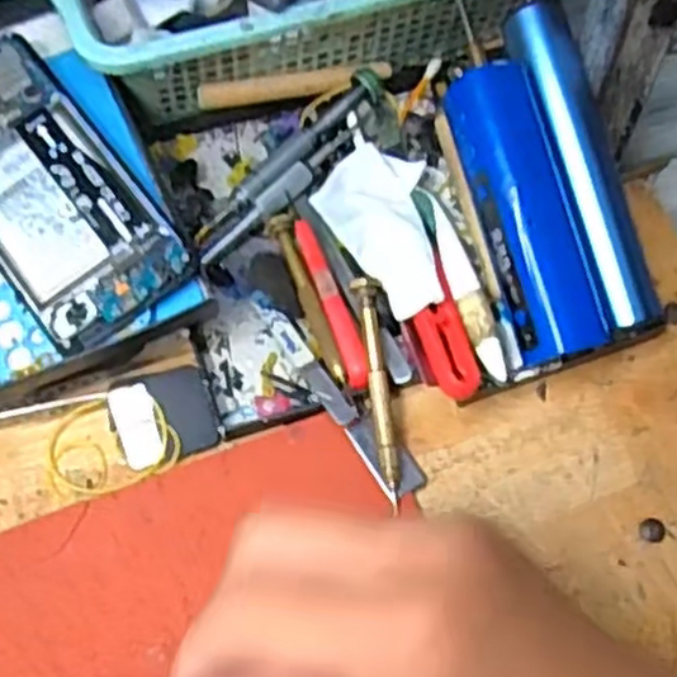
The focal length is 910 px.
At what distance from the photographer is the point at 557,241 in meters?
0.400

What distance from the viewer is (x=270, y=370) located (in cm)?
42.2

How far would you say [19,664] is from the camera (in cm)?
36.0

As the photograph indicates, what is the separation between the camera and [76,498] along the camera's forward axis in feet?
1.299

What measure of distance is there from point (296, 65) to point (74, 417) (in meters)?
0.203

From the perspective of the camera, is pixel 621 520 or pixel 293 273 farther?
pixel 293 273

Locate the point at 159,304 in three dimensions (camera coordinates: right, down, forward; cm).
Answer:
(-7.7, -1.4, 39.5)

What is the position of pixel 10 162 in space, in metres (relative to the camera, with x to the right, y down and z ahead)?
(-0.145, -0.077, 0.411)

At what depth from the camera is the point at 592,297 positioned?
1.308 ft

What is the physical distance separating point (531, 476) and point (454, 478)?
0.112ft

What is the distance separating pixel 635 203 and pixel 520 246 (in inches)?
3.68

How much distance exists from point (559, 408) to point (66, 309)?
222 mm

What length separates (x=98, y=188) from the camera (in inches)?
15.88

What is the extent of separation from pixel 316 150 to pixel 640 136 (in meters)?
0.253

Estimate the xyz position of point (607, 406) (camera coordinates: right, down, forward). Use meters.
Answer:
(0.122, 0.031, 0.411)

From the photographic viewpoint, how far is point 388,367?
0.407 metres

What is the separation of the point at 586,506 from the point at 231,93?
0.858 ft

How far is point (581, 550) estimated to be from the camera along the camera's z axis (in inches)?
15.02

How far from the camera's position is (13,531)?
38.9 cm
